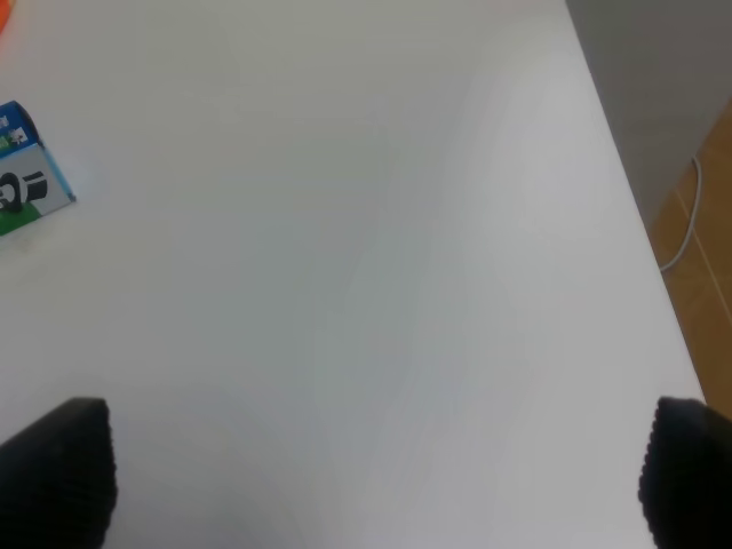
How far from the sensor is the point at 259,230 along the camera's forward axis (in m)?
0.434

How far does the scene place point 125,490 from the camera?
349mm

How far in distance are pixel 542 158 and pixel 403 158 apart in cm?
9.4

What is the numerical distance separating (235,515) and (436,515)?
0.328 ft

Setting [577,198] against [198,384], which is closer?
[198,384]

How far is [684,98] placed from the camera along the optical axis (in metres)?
0.959

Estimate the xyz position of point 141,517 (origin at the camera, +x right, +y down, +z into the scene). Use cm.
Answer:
(-10.9, 11.8, 34.3)

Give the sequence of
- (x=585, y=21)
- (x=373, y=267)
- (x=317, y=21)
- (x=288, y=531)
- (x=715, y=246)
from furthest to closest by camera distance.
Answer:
(x=715, y=246) → (x=585, y=21) → (x=317, y=21) → (x=373, y=267) → (x=288, y=531)

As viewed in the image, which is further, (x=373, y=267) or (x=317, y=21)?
(x=317, y=21)

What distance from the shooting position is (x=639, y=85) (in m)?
0.921

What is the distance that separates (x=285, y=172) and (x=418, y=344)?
15.2 cm

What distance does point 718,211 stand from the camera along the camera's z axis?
1.435 m

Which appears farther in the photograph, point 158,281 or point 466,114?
point 466,114

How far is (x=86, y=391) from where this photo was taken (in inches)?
14.82

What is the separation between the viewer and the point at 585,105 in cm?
49.3

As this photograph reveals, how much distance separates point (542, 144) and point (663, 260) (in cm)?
101.3

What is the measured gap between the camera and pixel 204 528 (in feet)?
1.116

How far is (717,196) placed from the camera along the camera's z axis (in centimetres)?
145.5

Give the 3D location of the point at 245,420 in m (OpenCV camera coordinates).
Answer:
(-0.063, 0.076, 0.369)

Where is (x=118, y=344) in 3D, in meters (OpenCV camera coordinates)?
(-0.138, 0.037, 0.391)

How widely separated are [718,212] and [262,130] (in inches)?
49.13

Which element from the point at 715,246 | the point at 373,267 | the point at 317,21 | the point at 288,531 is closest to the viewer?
the point at 288,531

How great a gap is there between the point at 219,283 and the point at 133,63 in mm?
205
